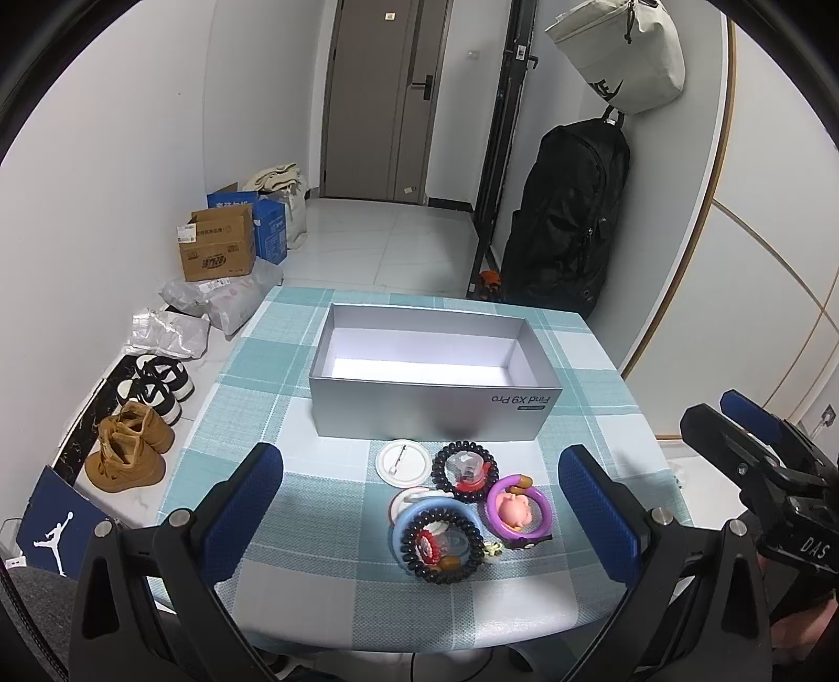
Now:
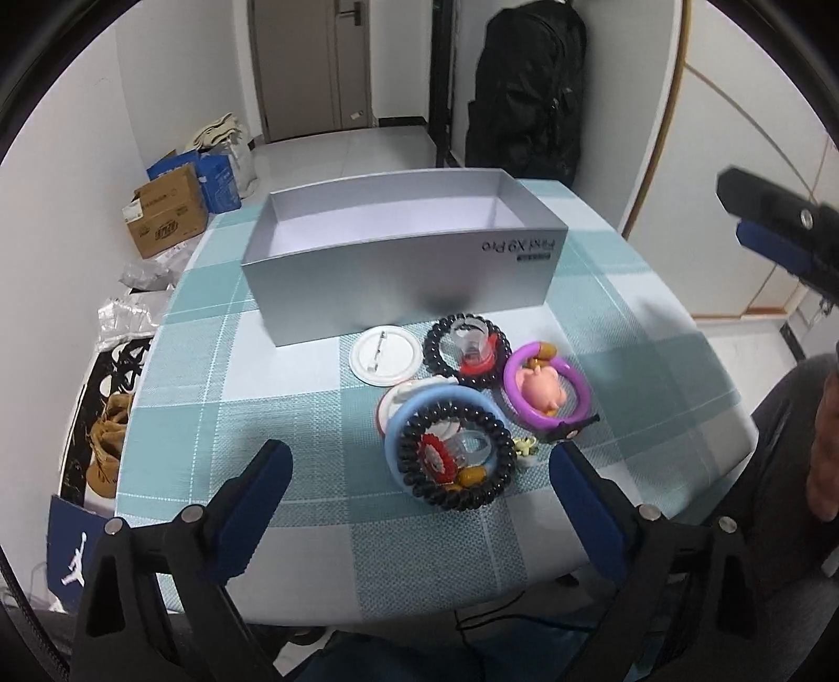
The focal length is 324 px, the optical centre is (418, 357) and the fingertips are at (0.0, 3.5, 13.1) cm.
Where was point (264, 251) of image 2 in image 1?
[322, 357]
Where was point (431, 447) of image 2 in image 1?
[425, 539]
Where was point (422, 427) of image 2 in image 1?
[422, 524]
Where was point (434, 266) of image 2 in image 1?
[453, 406]
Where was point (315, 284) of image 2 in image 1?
[362, 402]
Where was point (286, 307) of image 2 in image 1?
[335, 410]
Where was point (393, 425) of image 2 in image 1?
[401, 519]
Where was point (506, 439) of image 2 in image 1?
[479, 542]
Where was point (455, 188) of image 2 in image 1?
[482, 329]
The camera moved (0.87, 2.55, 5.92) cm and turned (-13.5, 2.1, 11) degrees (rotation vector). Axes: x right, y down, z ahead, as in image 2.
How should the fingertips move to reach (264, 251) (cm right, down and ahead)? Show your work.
Match in image 1: (322, 357)
Lens distortion: too large to triangulate
Estimated depth ≈ 17.6 cm
Right of the camera ≈ -9.6 cm
Down from the camera ≈ -6.6 cm
Offset = (right, down, depth) - fingertips = (-9.6, -6.6, 17.6) - (0.0, 3.5, 13.1) = (-9.6, -10.1, 4.5) cm
Between the fingers? no
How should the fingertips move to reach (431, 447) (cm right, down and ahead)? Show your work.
Match in image 1: (425, 539)
Lens distortion: too large to triangulate
Estimated depth ≈ 13.4 cm
Right of the camera = (x - centre x) × depth / focal length = (431 - 418) × 13.4 / 324 = 0.5 cm
Down from the camera = (y - centre y) × depth / focal length = (447 - 357) × 13.4 / 324 = 3.7 cm
Offset = (right, down, depth) - fingertips = (0.5, 3.7, 13.4) - (0.0, 3.5, 13.1) = (0.5, 0.2, 0.3) cm
Between the fingers? yes
